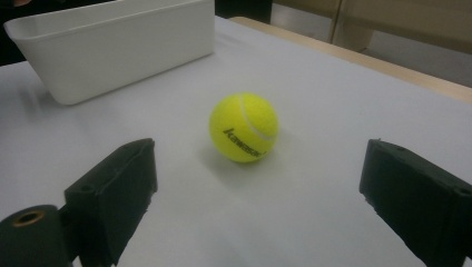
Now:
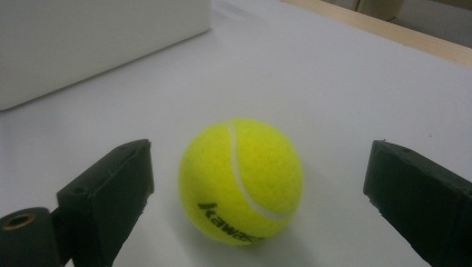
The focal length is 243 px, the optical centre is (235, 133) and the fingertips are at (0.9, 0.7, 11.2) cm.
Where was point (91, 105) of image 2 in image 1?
[134, 101]
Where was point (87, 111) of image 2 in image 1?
[132, 105]
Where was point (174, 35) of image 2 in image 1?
[188, 55]
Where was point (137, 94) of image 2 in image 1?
[165, 94]
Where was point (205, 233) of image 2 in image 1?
[225, 152]
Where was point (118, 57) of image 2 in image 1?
[150, 70]
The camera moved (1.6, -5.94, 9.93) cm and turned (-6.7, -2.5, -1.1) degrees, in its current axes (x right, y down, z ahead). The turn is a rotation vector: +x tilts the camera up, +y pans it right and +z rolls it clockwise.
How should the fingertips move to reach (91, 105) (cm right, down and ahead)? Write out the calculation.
Match in image 1: (134, 101)
Lens distortion: small
Without the rotation = (134, 101) rotated by (6.7, 2.5, 1.1) degrees = (145, 70)
Disparity in x = 145 - 91 = 54 px
Pixels from centre = 145 - 235 = -90 px
Depth = (focal length * move right - pixels from centre * move ahead) / disparity = (243 * 1.6 - (-90) * 9.93) / 54 = (388.8 - (-893.7)) / 54 = 1282.5 / 54 = 23.8 cm
Right of the camera ≈ -14.3 cm
Down from the camera ≈ -2.8 cm
From the fingertips = (right, down, depth) - fingertips = (-14.3, -2.8, 23.8) - (0.9, 0.7, 11.2) = (-15.2, -3.5, 12.6) cm
Would closing now pinch that exact spot? no
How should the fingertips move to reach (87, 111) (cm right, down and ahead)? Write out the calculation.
Match in image 1: (132, 105)
Lens distortion: small
Without the rotation = (132, 105) rotated by (6.7, 2.5, 1.1) degrees = (143, 75)
Disparity in x = 143 - 87 = 56 px
Pixels from centre = 143 - 235 = -92 px
Depth = (focal length * move right - pixels from centre * move ahead) / disparity = (243 * 1.6 - (-92) * 9.93) / 56 = (388.8 - (-913.56)) / 56 = 1302.36 / 56 = 23.3 cm
Right of the camera ≈ -14.4 cm
Down from the camera ≈ -2.1 cm
From the fingertips = (right, down, depth) - fingertips = (-14.4, -2.1, 23.3) - (0.9, 0.7, 11.2) = (-15.3, -2.8, 12.1) cm
Would closing now pinch that exact spot? no
